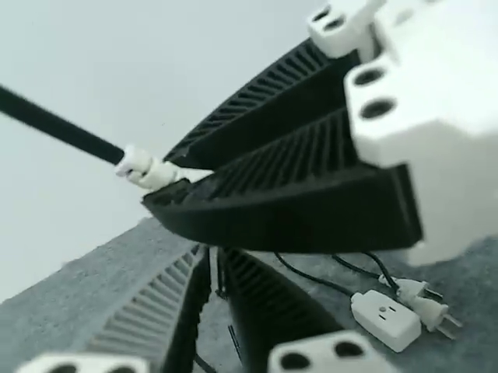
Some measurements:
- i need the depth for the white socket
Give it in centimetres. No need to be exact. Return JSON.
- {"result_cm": 29}
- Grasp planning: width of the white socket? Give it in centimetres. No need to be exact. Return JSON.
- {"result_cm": 3}
